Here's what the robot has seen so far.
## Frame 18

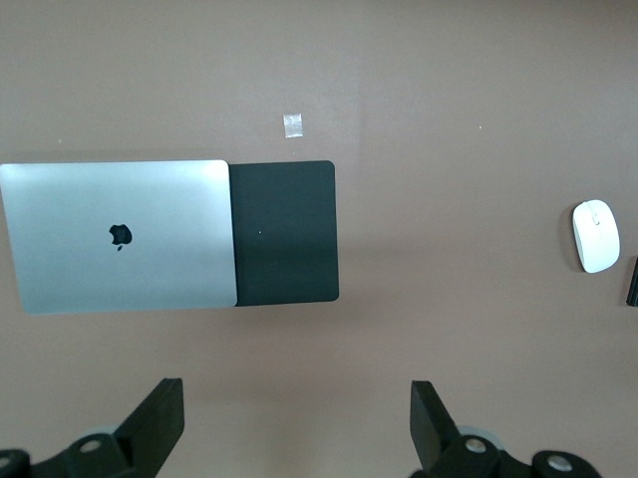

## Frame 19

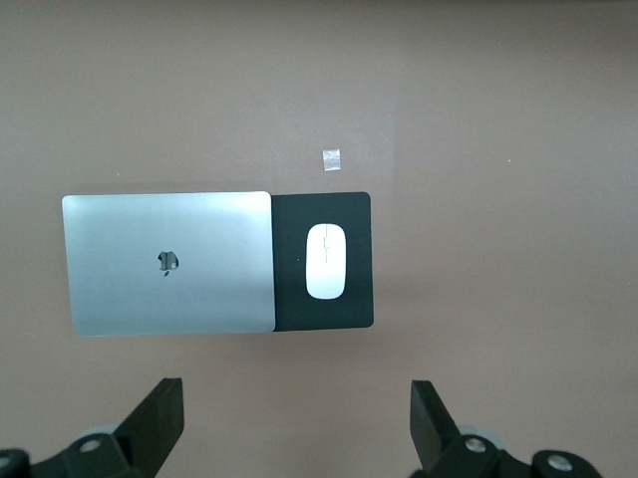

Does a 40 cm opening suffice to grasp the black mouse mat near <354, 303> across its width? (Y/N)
Y.

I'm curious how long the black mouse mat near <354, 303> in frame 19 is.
20.7 cm.

